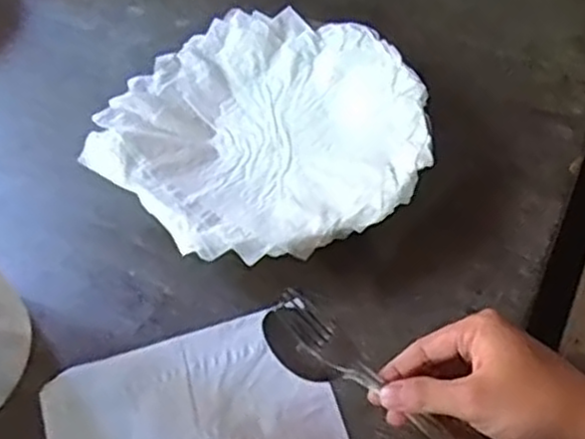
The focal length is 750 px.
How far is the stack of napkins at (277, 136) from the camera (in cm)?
61.1
